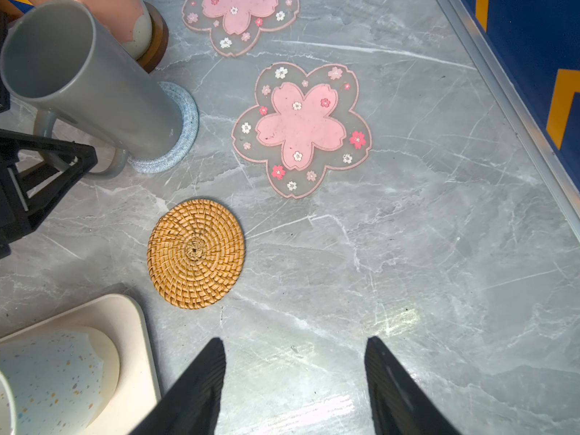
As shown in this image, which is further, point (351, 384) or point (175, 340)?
point (175, 340)

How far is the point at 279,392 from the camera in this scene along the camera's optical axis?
0.236 metres

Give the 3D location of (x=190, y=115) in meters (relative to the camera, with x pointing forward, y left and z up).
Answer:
(0.287, 0.117, 0.113)

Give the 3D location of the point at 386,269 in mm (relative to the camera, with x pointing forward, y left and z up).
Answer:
(238, -94, -47)

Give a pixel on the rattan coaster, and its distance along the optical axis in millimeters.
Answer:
(196, 254), 262 millimeters

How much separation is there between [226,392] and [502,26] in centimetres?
49.2

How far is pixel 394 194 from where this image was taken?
0.248 m

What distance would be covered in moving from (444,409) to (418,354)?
0.144ft

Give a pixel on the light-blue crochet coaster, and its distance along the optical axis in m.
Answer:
(188, 124), 0.285 m

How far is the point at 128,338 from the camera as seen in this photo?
26.1cm

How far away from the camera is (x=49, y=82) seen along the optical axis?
0.655 feet

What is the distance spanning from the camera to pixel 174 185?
0.283 m

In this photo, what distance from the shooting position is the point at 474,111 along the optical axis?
0.249m

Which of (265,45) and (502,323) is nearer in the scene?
(502,323)

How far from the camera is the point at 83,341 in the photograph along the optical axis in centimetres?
22.9

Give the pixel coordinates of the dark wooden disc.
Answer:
(156, 41)

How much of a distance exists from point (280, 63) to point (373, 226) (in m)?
0.208

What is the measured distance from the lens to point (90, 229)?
0.290 meters

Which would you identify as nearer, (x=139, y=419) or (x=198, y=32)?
(x=139, y=419)

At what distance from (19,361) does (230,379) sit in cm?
15.8
